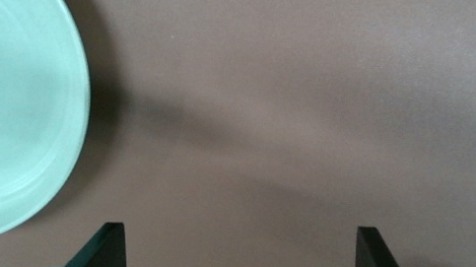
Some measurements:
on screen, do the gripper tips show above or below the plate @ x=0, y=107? below
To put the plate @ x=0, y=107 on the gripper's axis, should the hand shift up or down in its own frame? up
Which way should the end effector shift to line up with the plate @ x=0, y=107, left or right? left
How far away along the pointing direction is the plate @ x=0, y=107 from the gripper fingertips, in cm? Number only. 7.6
